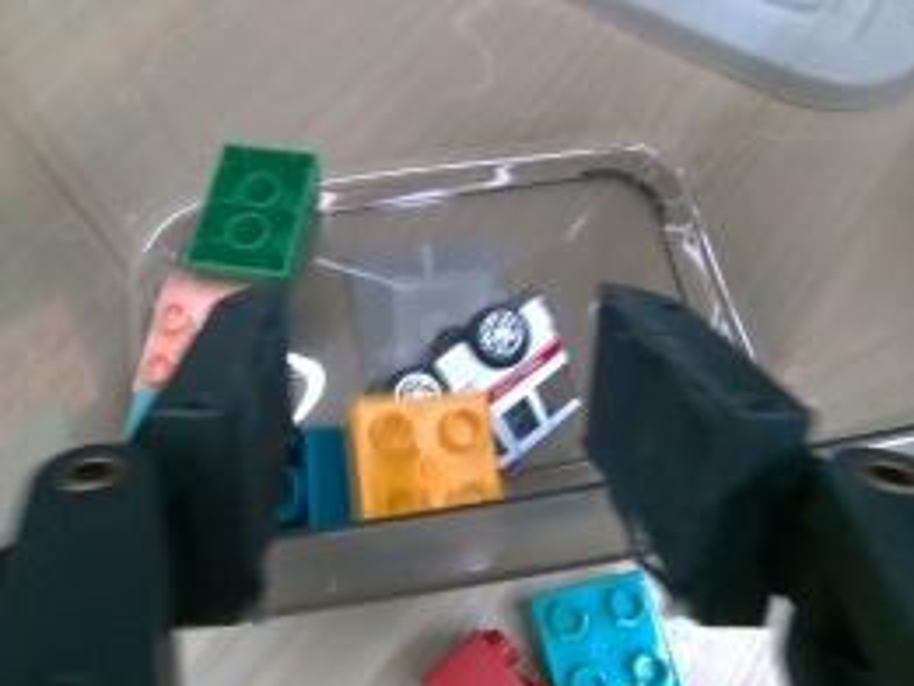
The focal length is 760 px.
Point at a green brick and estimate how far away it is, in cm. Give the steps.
Pixel: (253, 208)
Opposite edges: (206, 204), (313, 222)
Apparent span = sqrt((313 - 206)**2 + (222 - 204)**2) = 109 px
Actual span ~ 3.5 cm
Distance = focal length * actual span / apparent span = 760 * 3.5 / 109 = 24.4 cm
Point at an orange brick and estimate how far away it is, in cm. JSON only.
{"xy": [421, 453], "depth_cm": 18.8}
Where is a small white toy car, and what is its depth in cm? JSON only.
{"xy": [502, 362], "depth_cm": 20.2}
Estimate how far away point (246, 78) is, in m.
0.296
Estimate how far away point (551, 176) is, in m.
0.275
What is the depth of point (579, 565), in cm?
10.1
